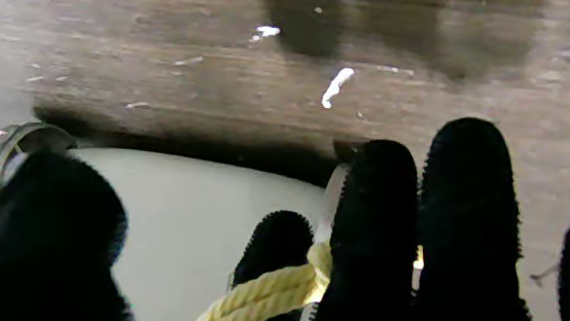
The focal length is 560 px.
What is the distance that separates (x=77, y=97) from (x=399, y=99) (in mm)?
148

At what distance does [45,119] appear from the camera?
29.2 cm

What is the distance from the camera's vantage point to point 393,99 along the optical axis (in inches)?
7.28

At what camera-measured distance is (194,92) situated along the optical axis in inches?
8.69

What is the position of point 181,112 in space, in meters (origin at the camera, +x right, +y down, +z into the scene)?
(-0.043, -0.020, 0.240)

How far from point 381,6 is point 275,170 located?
13.0 centimetres

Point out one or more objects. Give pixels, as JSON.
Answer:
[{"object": "yellow cord", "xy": [228, 310]}]

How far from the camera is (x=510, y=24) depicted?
0.138m

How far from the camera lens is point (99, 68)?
226 millimetres

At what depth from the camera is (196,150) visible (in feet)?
0.895

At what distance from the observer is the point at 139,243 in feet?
0.785

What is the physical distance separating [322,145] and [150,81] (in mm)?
72

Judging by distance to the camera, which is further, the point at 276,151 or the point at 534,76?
the point at 276,151

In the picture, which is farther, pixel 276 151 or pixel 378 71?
pixel 276 151

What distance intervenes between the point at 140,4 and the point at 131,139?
4.52 inches

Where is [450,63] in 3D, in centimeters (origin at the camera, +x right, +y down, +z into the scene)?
(4.8, -2.8, 16.0)

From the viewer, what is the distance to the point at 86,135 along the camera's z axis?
0.296 m
